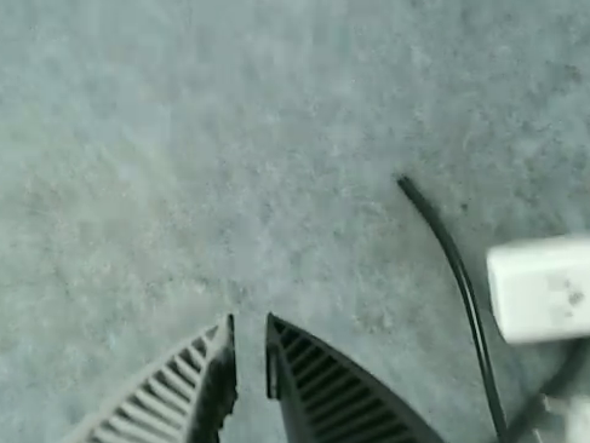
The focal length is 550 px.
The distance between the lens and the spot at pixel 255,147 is 9.3 inches.
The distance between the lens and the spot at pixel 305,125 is 9.2 inches.
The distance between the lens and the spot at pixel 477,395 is 8.1 inches.
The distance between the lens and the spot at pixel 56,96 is 10.0 inches.
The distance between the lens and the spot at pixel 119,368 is 8.9 inches.
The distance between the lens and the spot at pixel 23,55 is 10.3 inches.
